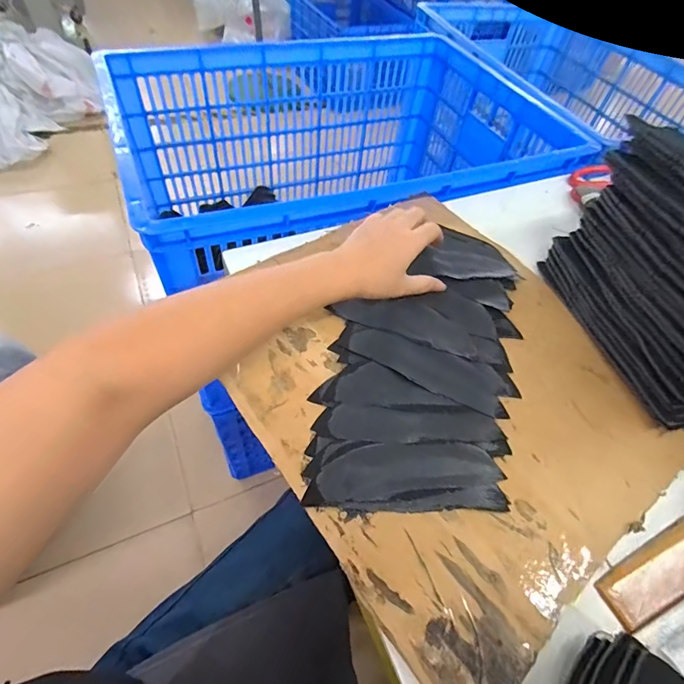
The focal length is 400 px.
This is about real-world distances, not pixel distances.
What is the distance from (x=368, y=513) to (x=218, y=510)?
858 mm

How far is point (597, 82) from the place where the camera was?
3.641ft

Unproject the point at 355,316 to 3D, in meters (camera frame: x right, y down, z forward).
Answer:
(0.013, -0.025, 0.396)

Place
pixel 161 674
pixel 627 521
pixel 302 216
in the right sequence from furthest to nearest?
pixel 302 216 > pixel 161 674 > pixel 627 521

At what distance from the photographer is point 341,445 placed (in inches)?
12.61

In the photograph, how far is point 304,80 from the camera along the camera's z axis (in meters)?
0.792

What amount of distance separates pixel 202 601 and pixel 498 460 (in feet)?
1.021

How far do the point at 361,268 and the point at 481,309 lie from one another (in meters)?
0.132

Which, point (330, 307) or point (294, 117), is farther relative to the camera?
point (294, 117)

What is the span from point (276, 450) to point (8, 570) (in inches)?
6.60

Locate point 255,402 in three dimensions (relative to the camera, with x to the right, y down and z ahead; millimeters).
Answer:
(-72, 50, 336)

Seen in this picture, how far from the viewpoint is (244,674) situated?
0.356 meters

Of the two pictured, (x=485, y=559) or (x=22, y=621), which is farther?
(x=22, y=621)

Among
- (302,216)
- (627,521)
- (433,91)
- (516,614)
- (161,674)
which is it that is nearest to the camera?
(516,614)

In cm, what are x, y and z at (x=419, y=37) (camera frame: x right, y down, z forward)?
(15.7, -61.6, 82.0)

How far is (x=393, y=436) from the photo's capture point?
326mm

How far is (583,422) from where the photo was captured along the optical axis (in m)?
0.351

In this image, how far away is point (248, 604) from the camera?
15.17 inches

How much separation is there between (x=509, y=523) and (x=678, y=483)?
15.4 cm

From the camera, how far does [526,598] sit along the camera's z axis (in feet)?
0.889

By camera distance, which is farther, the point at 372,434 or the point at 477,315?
the point at 477,315

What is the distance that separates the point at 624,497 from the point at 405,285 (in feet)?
0.811

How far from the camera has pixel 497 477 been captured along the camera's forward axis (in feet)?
1.029
